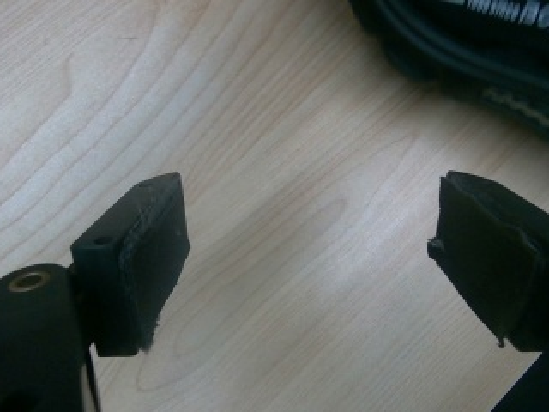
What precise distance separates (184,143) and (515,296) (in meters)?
0.140

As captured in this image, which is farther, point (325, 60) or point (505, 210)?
point (325, 60)

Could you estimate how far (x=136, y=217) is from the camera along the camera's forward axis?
0.266 feet

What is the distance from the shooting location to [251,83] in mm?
174

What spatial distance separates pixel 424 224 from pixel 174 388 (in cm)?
13.9

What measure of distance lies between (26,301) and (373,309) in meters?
0.146

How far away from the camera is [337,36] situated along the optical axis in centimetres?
17.8

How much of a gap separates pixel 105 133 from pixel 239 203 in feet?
0.221

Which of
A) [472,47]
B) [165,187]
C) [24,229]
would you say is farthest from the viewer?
[24,229]

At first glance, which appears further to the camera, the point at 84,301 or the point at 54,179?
the point at 54,179

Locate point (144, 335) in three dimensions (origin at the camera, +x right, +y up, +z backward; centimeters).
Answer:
(-2.7, -2.7, -7.9)

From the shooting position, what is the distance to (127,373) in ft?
0.542

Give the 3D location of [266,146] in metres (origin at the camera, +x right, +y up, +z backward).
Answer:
(-0.003, 0.028, -0.174)

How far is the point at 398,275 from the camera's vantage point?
0.581 ft

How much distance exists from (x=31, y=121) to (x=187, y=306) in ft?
0.350

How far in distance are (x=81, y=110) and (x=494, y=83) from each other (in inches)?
6.90

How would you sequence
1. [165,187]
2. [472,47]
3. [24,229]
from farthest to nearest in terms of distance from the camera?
[24,229]
[472,47]
[165,187]

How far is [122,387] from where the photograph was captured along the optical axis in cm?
16.5

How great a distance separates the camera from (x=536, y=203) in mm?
184

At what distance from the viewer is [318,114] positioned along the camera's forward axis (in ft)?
0.579

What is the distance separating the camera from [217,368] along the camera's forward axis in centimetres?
16.9

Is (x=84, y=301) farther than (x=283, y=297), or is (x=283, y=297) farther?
(x=283, y=297)

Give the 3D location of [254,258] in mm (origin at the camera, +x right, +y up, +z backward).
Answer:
(-9, -24, -172)
